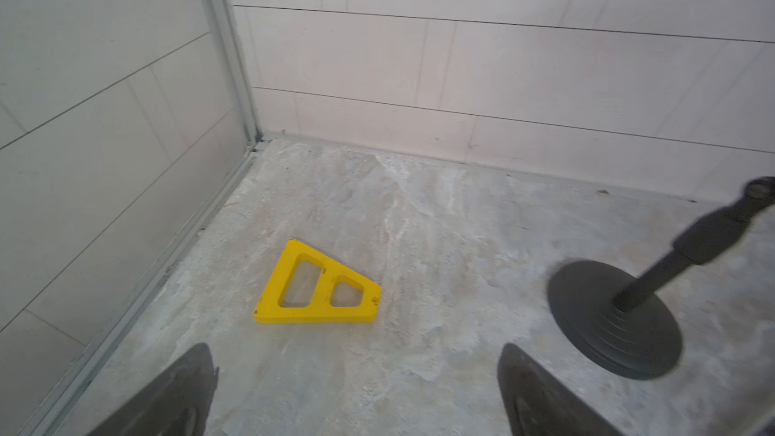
Question: Should the jaws be shifted right to match up with the black round stand @ column 613, row 320? Answer yes or no.
Answer: yes

Question: Measured only along the gripper's pointing direction, how far away from the fingertips is the black round stand @ column 613, row 320, in mm? No need to be exact.
Answer: 140mm

